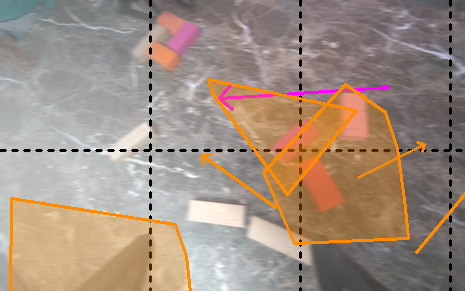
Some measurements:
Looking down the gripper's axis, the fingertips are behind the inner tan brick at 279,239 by 6.7 centimeters.
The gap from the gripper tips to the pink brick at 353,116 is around 22.7 centimeters.
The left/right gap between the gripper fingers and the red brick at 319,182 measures 11.0 centimeters to the right.
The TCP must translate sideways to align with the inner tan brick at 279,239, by 5.8 centimeters to the right.
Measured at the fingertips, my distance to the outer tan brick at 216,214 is 12.1 centimeters.
